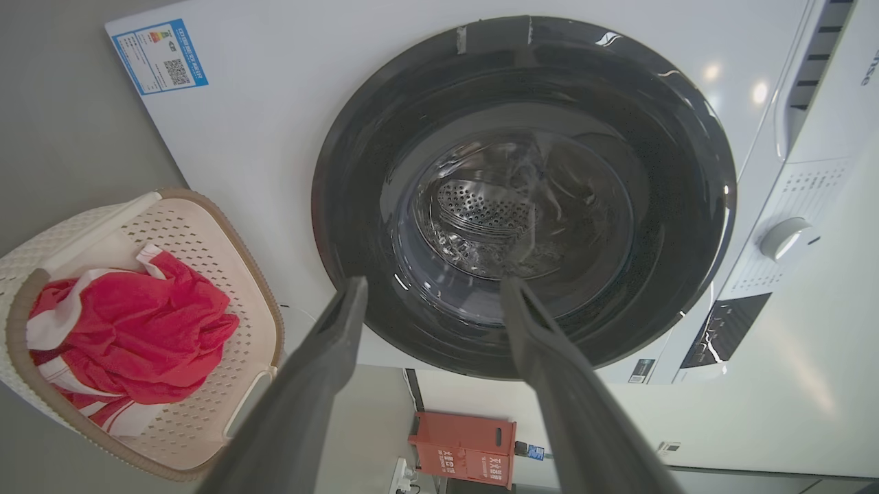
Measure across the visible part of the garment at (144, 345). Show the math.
Real size ~ 18.7 cm
Endpoints: (67, 279), (195, 389)
Size in pixels = sqrt((195 - 67)**2 + (389 - 279)**2) = 169 px
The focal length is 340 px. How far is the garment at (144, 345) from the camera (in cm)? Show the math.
Distance from the camera = focal length * real size / size in pixels = 340 * 18.7 / 169 = 37.6 cm
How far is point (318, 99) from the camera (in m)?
0.372
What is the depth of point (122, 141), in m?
0.418
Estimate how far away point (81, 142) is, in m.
0.374
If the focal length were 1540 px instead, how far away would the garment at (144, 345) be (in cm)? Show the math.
Distance from the camera = focal length * real size / size in pixels = 1540 * 18.7 / 169 = 170.4 cm
